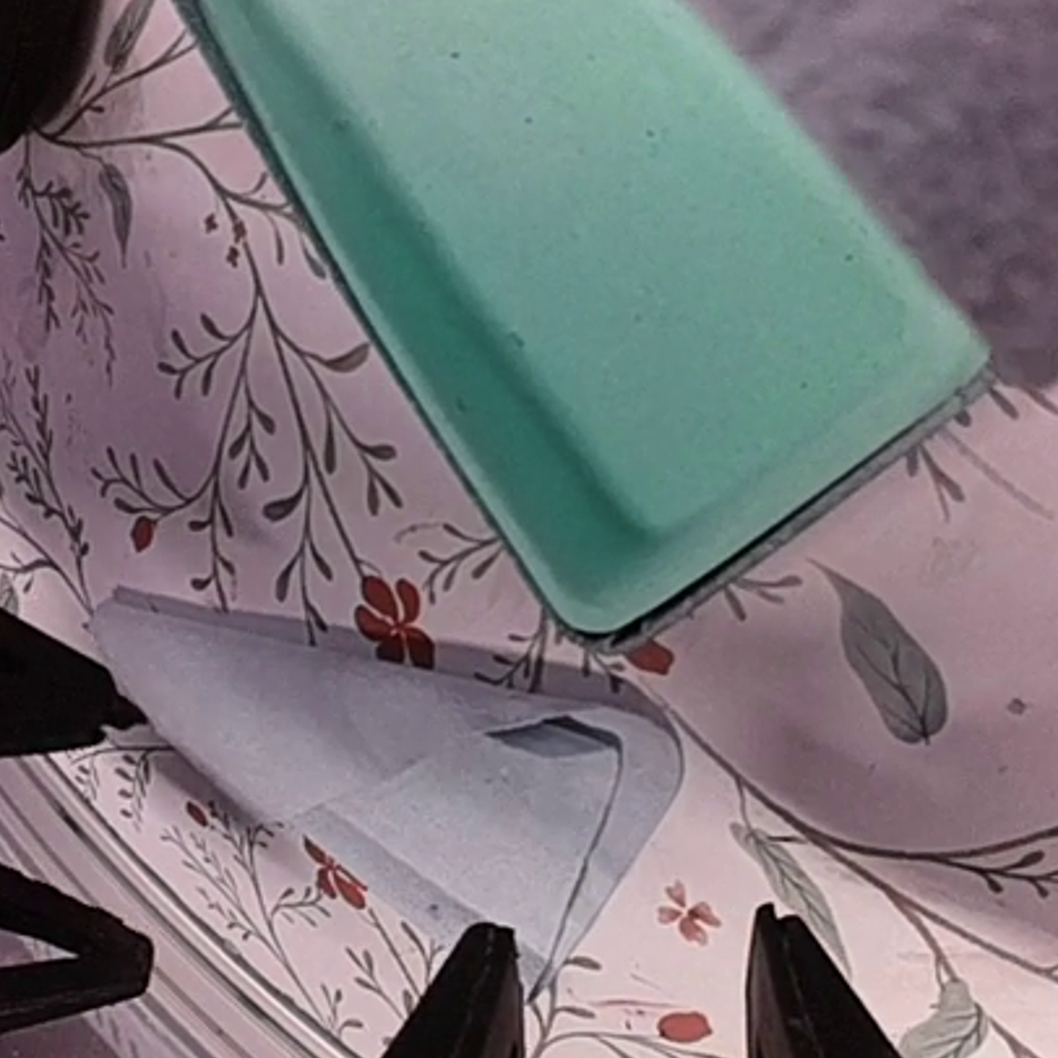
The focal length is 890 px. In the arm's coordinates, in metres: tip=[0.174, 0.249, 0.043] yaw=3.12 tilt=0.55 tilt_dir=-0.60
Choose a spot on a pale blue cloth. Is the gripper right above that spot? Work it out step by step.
Pale blue cloth: at (475, 801)
Spot straight below the gripper: (743, 822)
Offset right in the picture ≈ -0.048 m
Offset up in the picture ≈ -0.006 m, ignoring height (the point only appears above the landing spot because of the viewpoint)
Picture right, in the arm's axes = (cos(yaw), sin(yaw)) = (cos(3.12), sin(3.12)) = (-1.000, 0.022)
Picture up, in the arm's axes = (-sin(yaw), cos(yaw)) = (-0.022, -1.000)
Move = offset right * picture right + offset up * picture up = -0.048 * (-1.000, 0.022) + (-0.006) * (-0.022, -1.000) = (0.048, 0.005) m
Goal = tip + move = (0.174, 0.249) + (0.048, 0.005) = (0.222, 0.254) m
Length of the move = sqrt(0.048^2 + 0.005^2) = 0.048 m
Lined up (within 0.02 m)? 0.048 >= 0.02, so no
